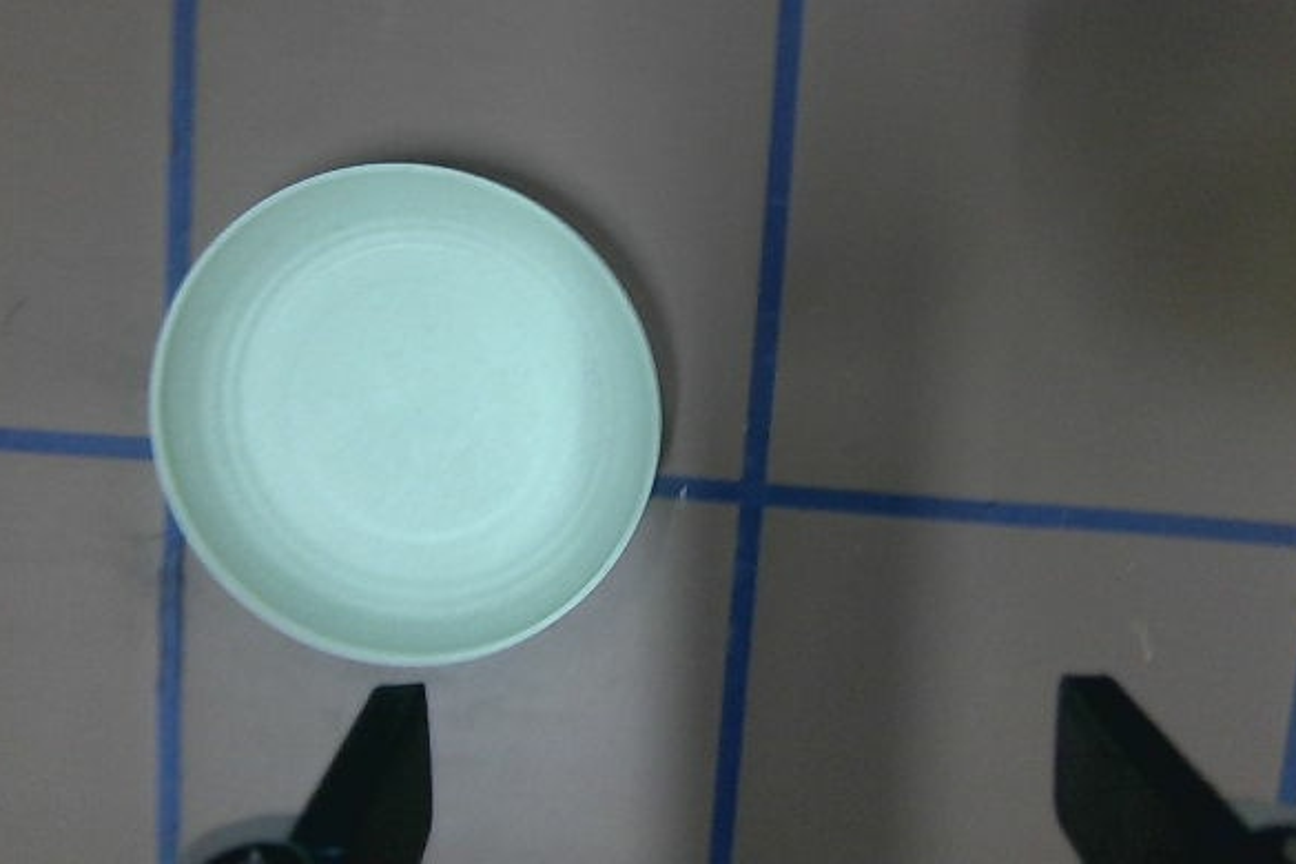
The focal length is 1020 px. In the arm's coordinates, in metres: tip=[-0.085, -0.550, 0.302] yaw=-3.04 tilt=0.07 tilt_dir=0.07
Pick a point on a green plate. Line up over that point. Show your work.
Green plate: pixel (408, 408)
Where the gripper would land: (732, 395)
Gap right in the picture ≈ -0.146 m
Gap up in the picture ≈ -0.005 m
Picture right, in the arm's axes = (cos(yaw), sin(yaw)) = (cos(-3.04), sin(-3.04)) = (-0.995, -0.101)
Picture up, in the arm's axes = (-sin(yaw), cos(yaw)) = (0.101, -0.995)
Move = gap right * picture right + gap up * picture up = -0.146 * (-0.995, -0.101) + (-0.005) * (0.101, -0.995) = (0.145, 0.020) m
Goal = tip + move = (-0.085, -0.550) + (0.145, 0.020) = (0.060, -0.530) m
Distance to move = sqrt(0.145^2 + 0.020^2) = 0.146 m
Lined up before moving (within 0.02 m)? 0.146 >= 0.02, so no
